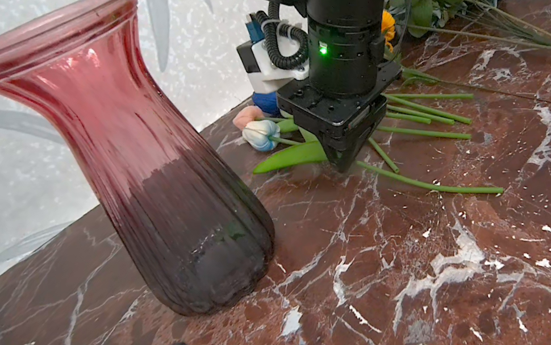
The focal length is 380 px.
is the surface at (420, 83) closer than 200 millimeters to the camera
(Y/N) N.
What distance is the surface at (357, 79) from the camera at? 282 millimeters.
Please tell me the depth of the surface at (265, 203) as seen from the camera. 420 millimeters.
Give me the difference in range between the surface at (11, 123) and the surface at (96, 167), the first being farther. 267 millimeters.
